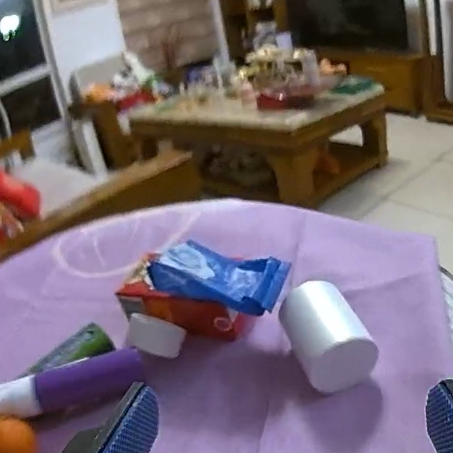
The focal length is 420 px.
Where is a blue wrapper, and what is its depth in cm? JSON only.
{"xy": [188, 270], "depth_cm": 24.3}
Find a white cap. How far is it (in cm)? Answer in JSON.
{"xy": [15, 396], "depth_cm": 20.6}
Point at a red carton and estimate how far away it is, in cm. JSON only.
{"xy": [203, 317], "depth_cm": 25.7}
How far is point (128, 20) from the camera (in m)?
3.097
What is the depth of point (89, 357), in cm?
24.9
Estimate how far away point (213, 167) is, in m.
2.272
